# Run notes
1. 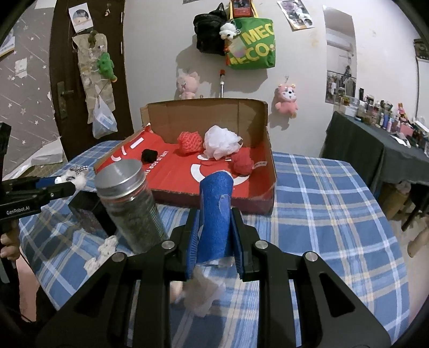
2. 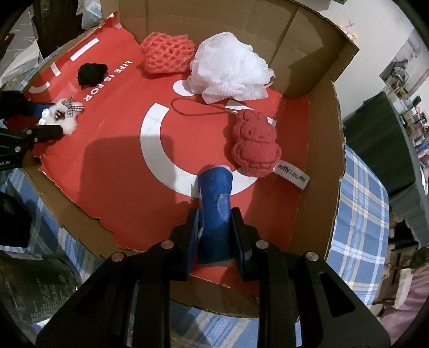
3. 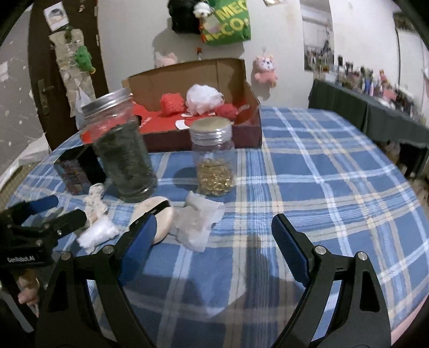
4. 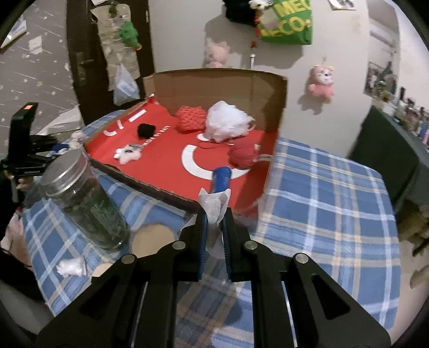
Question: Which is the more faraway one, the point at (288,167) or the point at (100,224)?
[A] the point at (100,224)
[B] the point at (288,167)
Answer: [B] the point at (288,167)

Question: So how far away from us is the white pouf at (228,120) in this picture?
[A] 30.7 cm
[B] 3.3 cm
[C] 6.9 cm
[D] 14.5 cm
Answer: [A] 30.7 cm

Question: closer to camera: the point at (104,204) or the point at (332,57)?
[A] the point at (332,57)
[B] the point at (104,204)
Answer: [B] the point at (104,204)

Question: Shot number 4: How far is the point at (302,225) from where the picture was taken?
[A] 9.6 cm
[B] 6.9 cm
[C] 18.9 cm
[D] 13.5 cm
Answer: [C] 18.9 cm

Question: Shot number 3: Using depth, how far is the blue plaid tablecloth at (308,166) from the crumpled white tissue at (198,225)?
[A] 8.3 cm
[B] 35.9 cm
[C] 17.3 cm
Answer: [C] 17.3 cm

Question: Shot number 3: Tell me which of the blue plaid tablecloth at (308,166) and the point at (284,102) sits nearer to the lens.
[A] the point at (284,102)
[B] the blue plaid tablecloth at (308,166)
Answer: [B] the blue plaid tablecloth at (308,166)

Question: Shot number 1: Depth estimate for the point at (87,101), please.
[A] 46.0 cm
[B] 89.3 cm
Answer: [B] 89.3 cm

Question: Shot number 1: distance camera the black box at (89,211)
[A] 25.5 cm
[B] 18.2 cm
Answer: [B] 18.2 cm

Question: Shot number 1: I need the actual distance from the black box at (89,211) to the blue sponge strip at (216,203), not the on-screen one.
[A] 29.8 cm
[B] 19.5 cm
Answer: [B] 19.5 cm

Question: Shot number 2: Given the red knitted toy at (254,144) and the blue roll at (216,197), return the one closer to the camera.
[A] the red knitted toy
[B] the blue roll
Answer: [B] the blue roll

